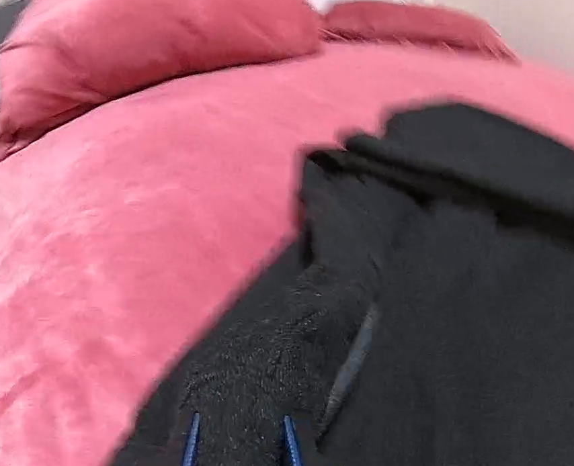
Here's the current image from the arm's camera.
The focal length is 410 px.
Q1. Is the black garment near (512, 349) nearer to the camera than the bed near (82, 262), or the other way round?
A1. the black garment

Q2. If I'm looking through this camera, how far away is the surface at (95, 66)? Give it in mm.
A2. 756 mm

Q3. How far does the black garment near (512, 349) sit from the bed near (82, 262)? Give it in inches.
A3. 13.9 in

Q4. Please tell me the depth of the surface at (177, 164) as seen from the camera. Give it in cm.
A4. 48.9 cm

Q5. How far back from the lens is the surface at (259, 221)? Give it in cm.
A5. 36.8 cm

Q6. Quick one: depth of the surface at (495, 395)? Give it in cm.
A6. 18.4 cm

